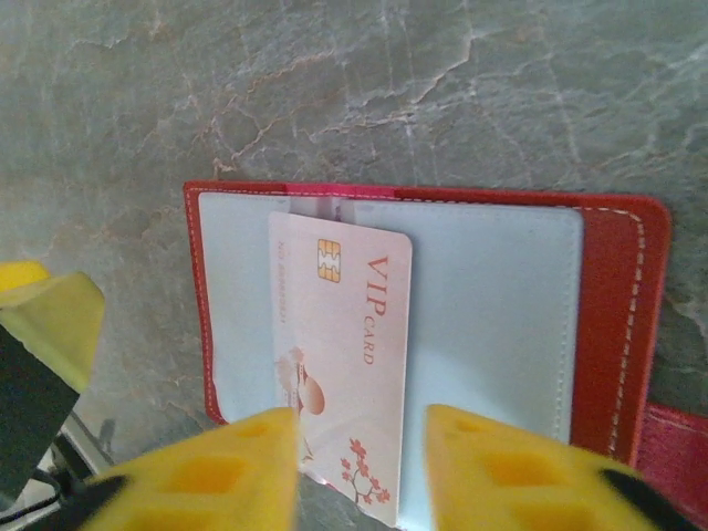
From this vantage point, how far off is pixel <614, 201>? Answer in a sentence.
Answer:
Seen from the camera, pixel <614, 201> lies at a depth of 8.2 centimetres.
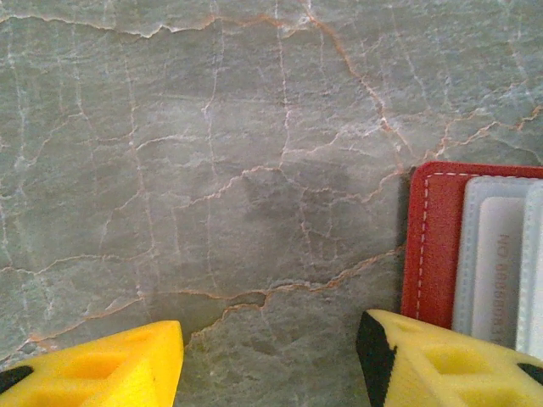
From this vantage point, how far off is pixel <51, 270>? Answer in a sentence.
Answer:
Seen from the camera, pixel <51, 270> lies at a depth of 10.1 centimetres.
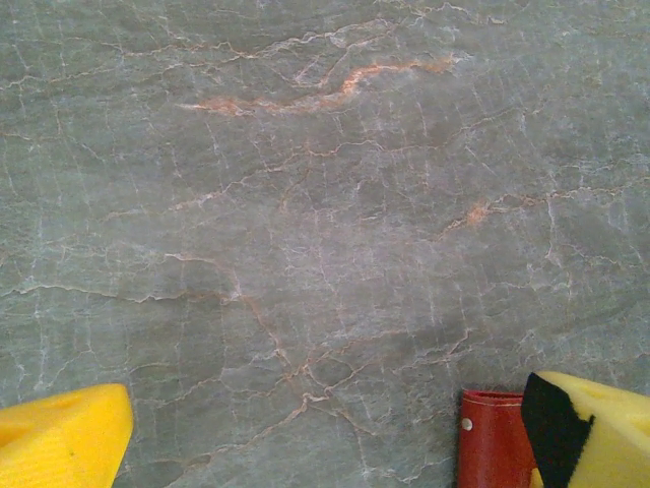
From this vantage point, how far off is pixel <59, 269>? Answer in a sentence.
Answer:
Seen from the camera, pixel <59, 269> lies at a depth of 18.5 centimetres.
